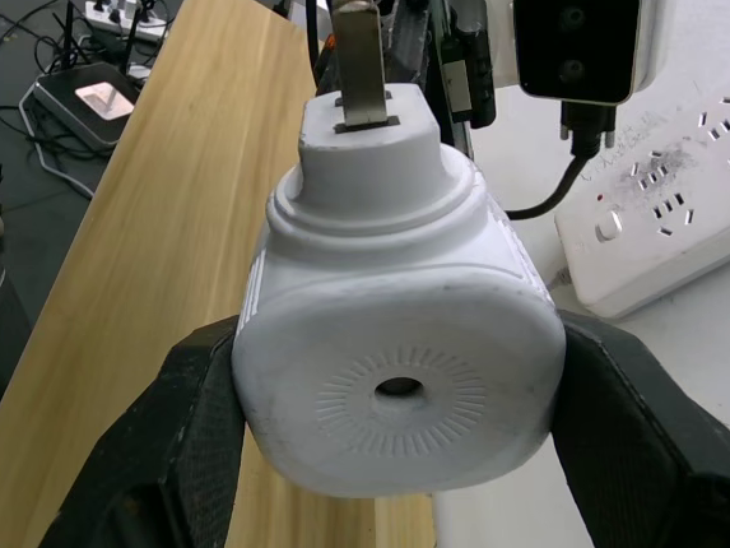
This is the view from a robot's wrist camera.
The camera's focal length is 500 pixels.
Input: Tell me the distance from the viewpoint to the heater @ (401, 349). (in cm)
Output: In camera coordinates, the heater @ (401, 349) has a depth of 8.1 cm.
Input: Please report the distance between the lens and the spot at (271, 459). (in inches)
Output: The spot at (271, 459) sits 3.6 in from the camera.
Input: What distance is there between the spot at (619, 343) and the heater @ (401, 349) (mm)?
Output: Measured point to point, the spot at (619, 343) and the heater @ (401, 349) are 34 mm apart.
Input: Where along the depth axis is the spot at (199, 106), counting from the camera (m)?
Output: The estimated depth of the spot at (199, 106) from the camera is 0.455 m.
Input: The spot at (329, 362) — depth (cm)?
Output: The spot at (329, 362) sits 7.9 cm from the camera.
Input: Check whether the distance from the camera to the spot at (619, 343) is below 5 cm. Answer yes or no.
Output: no
